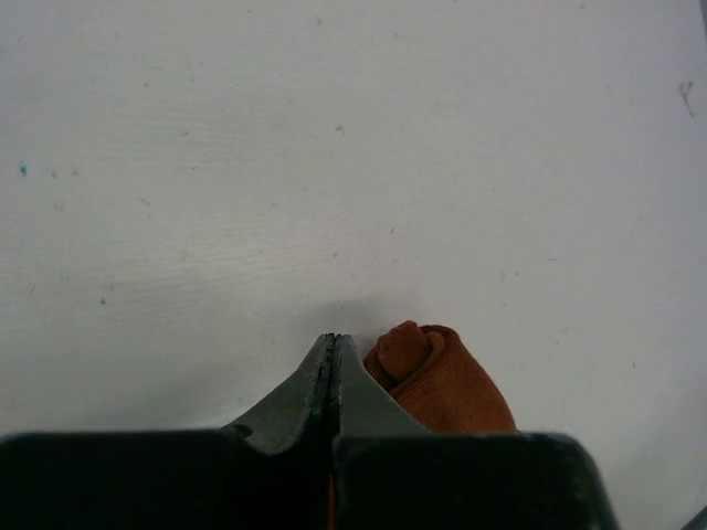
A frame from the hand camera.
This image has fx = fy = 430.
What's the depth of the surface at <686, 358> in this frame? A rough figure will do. 44 cm
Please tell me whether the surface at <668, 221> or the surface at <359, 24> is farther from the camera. The surface at <668, 221>
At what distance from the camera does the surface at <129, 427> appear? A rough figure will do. 19 cm
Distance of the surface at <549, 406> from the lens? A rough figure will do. 33 cm
